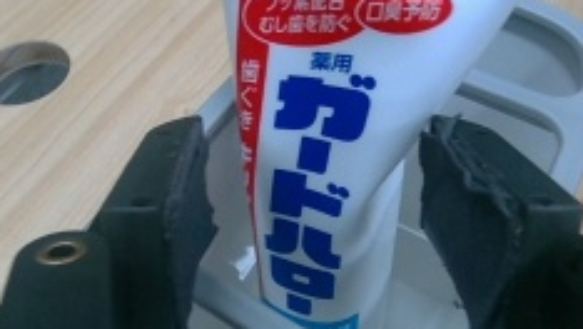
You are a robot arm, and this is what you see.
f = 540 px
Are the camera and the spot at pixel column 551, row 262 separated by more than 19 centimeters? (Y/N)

N.

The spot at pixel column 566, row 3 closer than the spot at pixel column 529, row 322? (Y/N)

N.

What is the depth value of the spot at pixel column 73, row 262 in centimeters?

6.9 centimeters.

